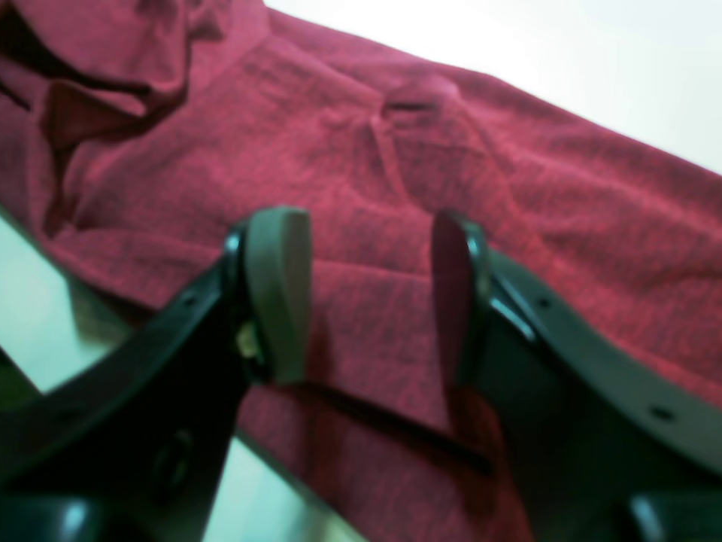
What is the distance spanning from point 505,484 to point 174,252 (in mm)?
134

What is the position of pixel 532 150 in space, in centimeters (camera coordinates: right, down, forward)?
(6.7, -4.7, 15.9)

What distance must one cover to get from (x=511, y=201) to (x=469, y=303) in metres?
0.07

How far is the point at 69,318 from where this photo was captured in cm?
18.0

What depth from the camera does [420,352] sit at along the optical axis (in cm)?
12.1

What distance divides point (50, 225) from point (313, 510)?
14.7 cm

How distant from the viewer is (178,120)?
0.557ft

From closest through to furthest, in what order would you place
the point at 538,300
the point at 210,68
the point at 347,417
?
1. the point at 538,300
2. the point at 347,417
3. the point at 210,68

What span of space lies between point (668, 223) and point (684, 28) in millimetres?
98

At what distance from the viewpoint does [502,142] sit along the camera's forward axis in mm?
161

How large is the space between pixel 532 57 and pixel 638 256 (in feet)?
0.33

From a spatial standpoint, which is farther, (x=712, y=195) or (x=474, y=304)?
(x=712, y=195)

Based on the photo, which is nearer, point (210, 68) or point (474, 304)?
point (474, 304)

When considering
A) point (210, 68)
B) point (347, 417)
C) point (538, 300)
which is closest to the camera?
point (538, 300)

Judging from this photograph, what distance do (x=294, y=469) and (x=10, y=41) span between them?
0.27 meters

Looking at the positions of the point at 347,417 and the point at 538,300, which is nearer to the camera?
the point at 538,300

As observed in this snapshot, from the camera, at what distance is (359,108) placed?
16.7 centimetres

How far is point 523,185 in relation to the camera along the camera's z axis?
0.498 ft

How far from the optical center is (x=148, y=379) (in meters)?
0.06

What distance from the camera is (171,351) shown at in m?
0.07

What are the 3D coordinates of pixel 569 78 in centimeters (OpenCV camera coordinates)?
(8.8, -8.1, 17.0)

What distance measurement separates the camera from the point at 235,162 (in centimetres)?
15.9

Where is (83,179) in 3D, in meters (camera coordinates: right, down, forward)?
(-0.112, -0.037, 0.169)
